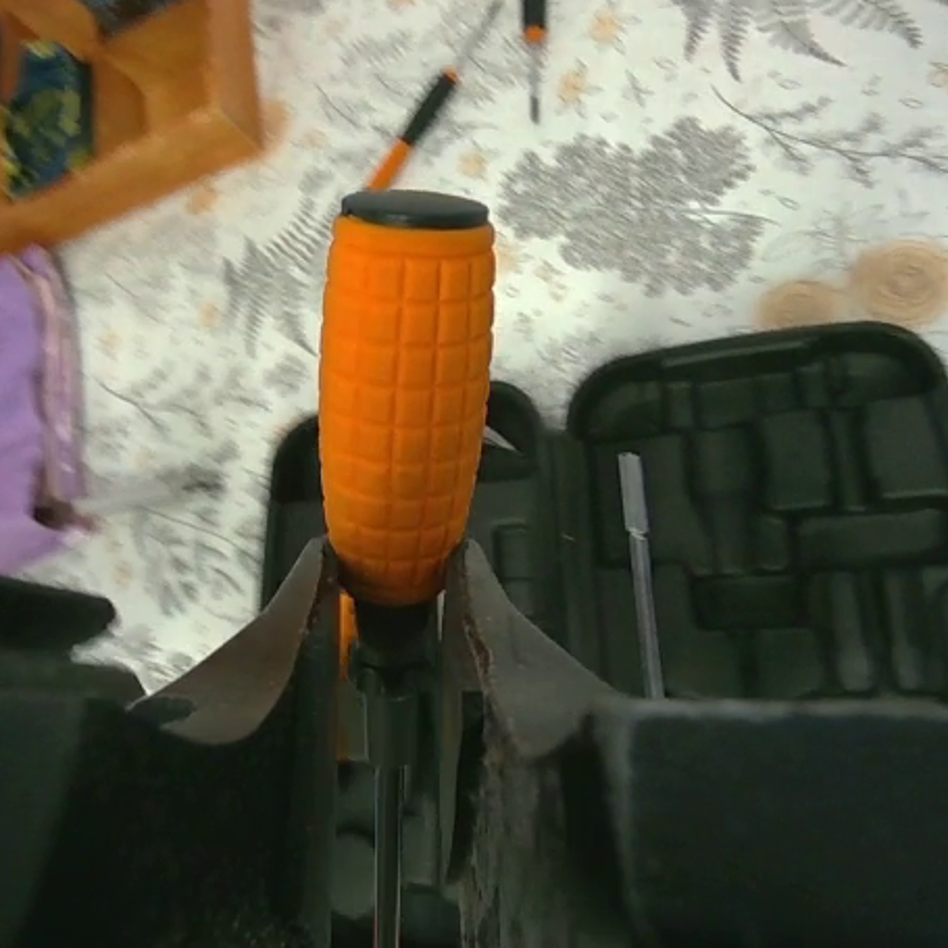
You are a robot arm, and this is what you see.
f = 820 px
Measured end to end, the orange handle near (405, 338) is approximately 66mm.
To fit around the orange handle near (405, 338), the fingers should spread 26mm.
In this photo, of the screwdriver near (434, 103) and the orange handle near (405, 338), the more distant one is the screwdriver.
